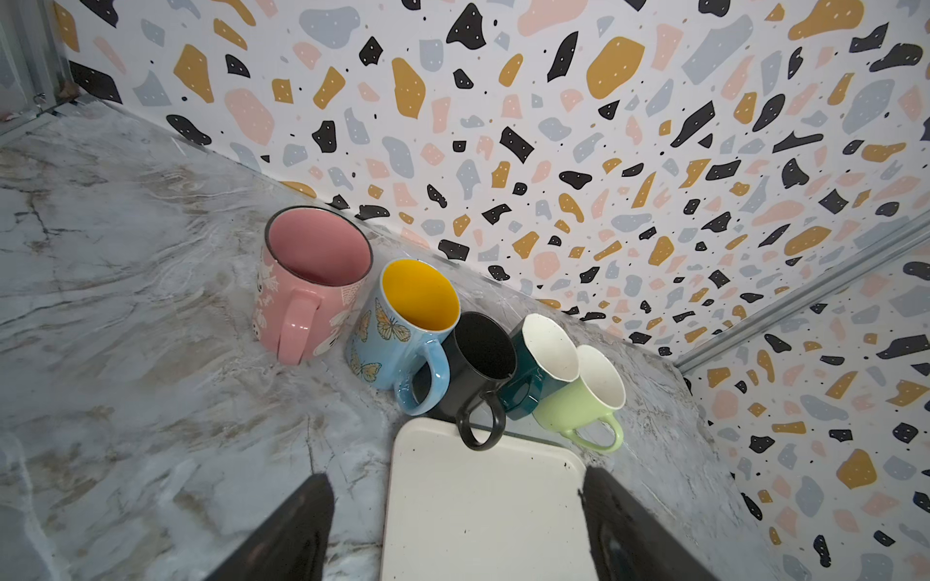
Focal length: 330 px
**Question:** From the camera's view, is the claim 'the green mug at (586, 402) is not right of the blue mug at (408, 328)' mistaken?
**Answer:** yes

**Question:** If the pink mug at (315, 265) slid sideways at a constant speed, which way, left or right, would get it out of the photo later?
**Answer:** right

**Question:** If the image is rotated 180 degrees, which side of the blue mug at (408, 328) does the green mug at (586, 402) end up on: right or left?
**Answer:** left

